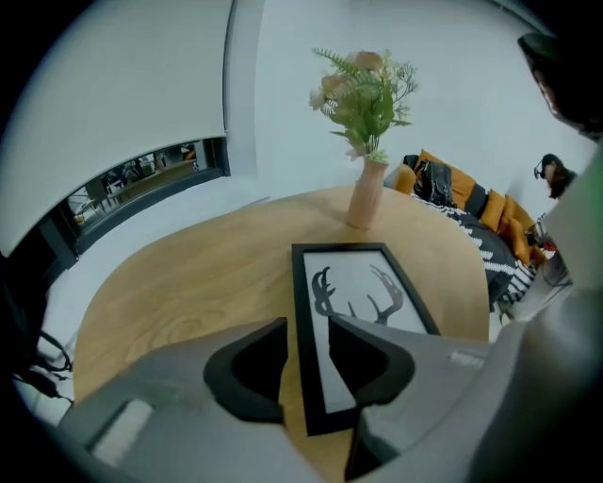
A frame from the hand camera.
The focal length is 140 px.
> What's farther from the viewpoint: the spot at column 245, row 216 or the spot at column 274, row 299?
the spot at column 245, row 216
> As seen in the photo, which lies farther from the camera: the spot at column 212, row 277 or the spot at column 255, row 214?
the spot at column 255, row 214
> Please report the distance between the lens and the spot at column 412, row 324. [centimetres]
11.6 cm
